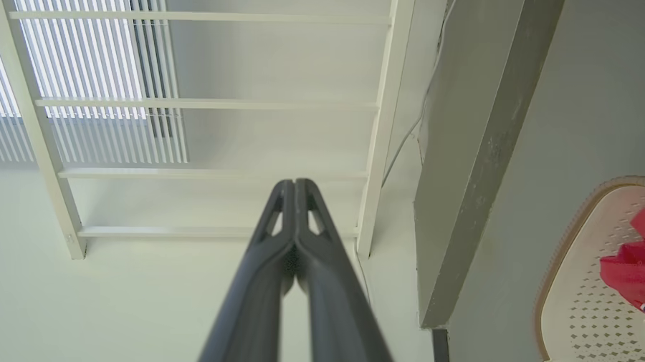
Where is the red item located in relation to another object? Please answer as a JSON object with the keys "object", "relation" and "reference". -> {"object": "red item", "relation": "in", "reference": "perforated basket"}
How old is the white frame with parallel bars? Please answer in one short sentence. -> The age of the white frame cannot be determined from the photo.
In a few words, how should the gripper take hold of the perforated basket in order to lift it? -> Grip the rim firmly, keeping it level.
Which sits closer to the camera, pixel <137, 132> or the basket at <598, 335>, in this frame? Use a full sentence. -> Of the basket at <598, 335> and pixel <137, 132>, the one nearer the lens is the basket at <598, 335>.
